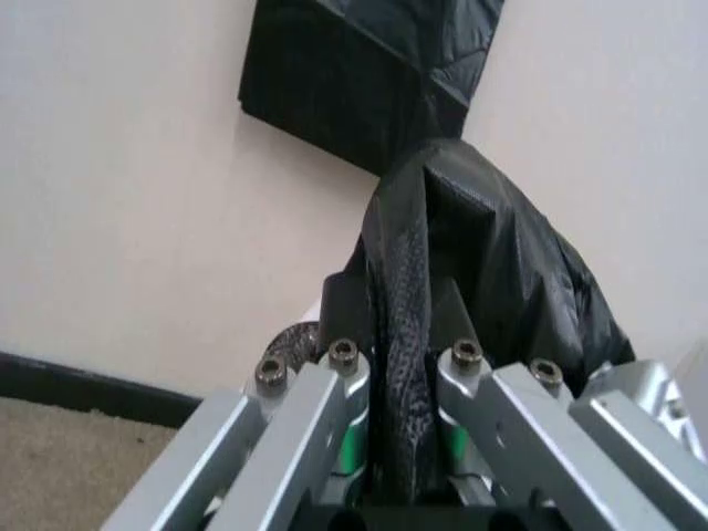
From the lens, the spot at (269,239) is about 53.4 centimetres away.
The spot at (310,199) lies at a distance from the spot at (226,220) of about 12.3 centimetres.
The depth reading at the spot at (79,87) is 43.4 centimetres.
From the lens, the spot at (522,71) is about 53.7 centimetres away.
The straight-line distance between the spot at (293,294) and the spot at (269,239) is 7.8 centimetres.
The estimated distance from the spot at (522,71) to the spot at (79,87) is 60.4 centimetres.
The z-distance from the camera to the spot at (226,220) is 51.5 centimetres.
